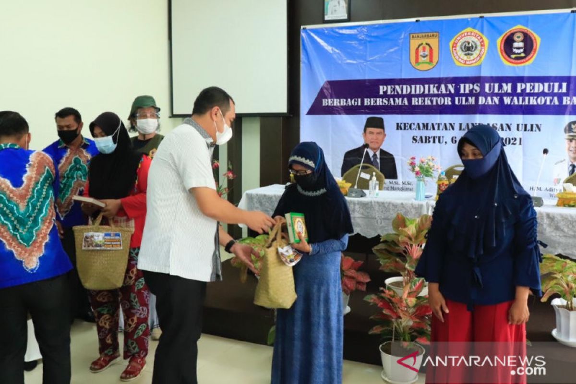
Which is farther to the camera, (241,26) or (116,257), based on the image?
(241,26)

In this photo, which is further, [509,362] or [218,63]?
[218,63]

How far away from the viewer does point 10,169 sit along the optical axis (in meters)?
2.04

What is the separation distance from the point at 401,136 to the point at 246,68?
1.91 meters

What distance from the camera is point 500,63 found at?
16.4ft

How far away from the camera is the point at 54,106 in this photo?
172 inches

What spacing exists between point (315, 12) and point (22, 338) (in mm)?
4608

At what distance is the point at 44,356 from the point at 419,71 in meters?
4.44

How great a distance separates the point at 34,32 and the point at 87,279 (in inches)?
102

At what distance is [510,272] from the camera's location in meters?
1.87

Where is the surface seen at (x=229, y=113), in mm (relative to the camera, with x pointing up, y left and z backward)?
(332, 247, -2111)

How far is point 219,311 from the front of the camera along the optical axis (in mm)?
3410

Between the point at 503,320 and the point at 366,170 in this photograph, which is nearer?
the point at 503,320

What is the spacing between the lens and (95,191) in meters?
2.77

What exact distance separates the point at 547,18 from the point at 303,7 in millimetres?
2512

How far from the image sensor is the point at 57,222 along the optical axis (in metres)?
2.97

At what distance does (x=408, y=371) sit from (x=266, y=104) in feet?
12.3

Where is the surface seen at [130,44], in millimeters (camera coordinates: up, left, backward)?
(1566, 1668, -5297)

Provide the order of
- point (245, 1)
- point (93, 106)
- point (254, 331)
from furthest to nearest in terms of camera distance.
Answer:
1. point (245, 1)
2. point (93, 106)
3. point (254, 331)

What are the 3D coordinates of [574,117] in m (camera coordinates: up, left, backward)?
(0.72, -2.76, -4.82)

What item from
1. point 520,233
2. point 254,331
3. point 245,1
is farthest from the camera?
point 245,1

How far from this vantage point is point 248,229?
16.9ft

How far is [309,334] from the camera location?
7.58ft
